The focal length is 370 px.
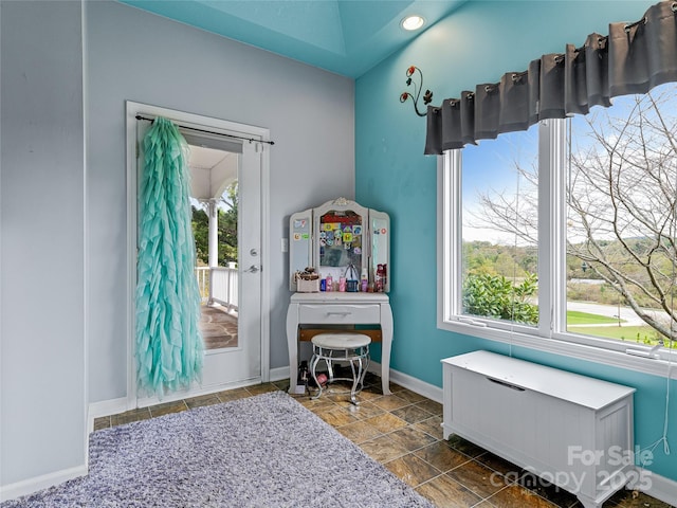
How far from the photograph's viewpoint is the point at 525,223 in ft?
7.45

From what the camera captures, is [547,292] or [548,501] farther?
[547,292]

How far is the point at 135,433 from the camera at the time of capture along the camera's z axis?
7.27 ft

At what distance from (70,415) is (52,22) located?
6.20 ft

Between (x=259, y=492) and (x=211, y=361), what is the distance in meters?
1.39

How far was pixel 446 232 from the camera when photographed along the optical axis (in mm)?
2689

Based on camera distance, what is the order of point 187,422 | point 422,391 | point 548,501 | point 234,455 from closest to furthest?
point 548,501 → point 234,455 → point 187,422 → point 422,391

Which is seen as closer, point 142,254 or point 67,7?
point 67,7

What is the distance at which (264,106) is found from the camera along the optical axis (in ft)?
10.4

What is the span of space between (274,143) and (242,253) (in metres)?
1.00

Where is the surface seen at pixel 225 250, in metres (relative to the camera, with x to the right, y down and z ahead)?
(-0.92, -0.03, 2.98)

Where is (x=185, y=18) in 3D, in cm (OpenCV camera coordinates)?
(-113, -173, 270)

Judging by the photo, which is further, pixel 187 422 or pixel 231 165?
pixel 231 165

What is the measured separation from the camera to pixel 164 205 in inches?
100

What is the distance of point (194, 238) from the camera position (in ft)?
9.16

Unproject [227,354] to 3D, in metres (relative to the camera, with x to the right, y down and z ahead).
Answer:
(-0.89, 0.81, 2.97)

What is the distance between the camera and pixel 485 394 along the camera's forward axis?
1.95 m

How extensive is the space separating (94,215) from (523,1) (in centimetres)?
302

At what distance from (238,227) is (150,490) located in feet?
6.13

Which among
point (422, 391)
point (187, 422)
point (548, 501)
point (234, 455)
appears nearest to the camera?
point (548, 501)

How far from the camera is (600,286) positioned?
1.93 meters

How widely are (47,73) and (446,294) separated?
2.65 meters

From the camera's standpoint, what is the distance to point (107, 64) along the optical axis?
2502mm
